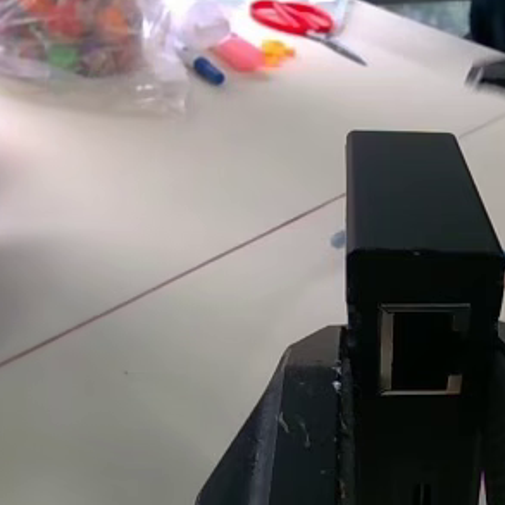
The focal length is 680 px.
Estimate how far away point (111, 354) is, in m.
0.254
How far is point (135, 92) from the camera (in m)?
0.423
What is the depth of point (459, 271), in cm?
8.4
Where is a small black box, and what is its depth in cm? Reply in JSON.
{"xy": [426, 261], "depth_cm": 8.3}
